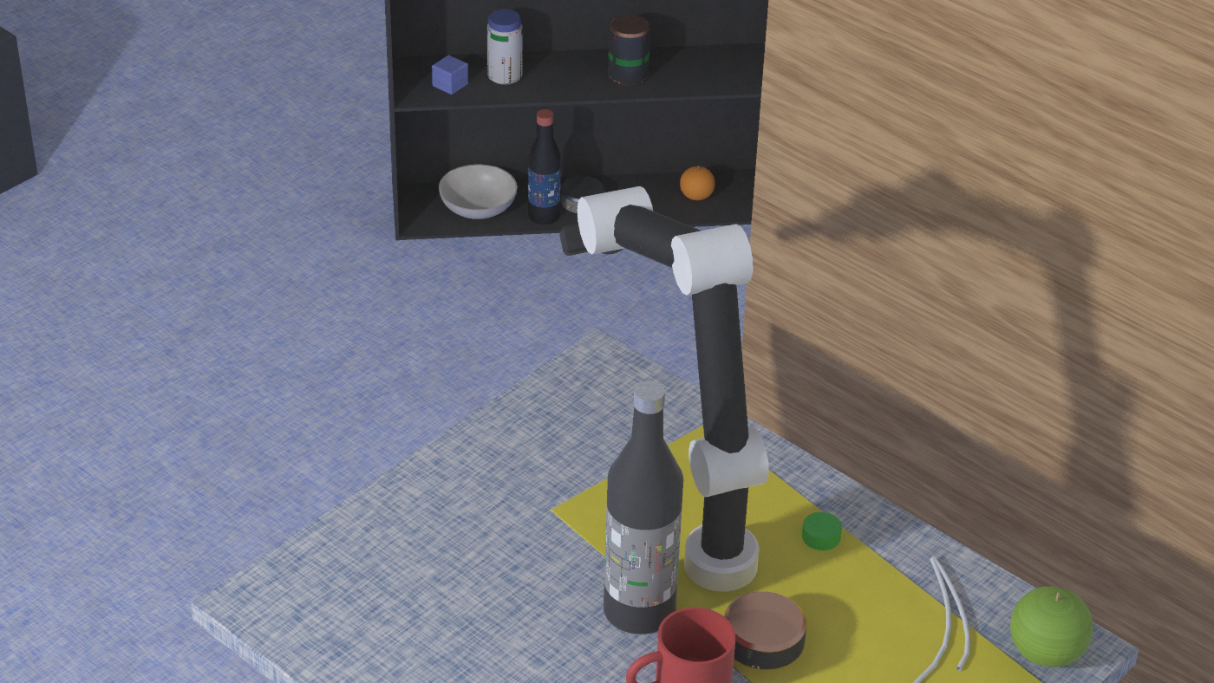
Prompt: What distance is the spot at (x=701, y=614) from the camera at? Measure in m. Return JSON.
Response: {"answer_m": 2.42}

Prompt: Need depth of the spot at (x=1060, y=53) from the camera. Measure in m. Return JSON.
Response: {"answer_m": 2.59}

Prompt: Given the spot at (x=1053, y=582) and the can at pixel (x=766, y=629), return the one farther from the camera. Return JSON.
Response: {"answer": "spot at (x=1053, y=582)"}

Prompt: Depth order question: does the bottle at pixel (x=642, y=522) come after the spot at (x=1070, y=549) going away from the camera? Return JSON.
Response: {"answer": false}

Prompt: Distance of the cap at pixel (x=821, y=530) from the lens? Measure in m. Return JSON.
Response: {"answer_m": 2.59}

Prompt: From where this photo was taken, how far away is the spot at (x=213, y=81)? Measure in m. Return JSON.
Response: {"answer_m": 4.88}

